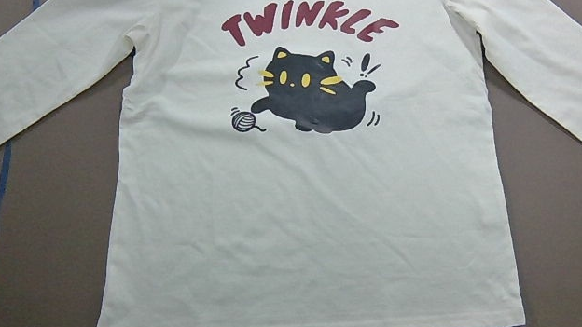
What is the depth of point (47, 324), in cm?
76.7
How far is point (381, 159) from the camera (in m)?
0.85
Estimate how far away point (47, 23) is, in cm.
90.4
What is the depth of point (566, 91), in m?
0.88
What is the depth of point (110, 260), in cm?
79.2
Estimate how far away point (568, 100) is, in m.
0.88
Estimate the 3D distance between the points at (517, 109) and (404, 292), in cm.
29.0
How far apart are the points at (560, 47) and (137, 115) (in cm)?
58.1
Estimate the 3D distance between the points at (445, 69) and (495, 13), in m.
0.11
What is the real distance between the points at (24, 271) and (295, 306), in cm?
33.1
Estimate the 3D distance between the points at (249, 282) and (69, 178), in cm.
26.9
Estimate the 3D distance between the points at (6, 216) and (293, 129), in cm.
37.6
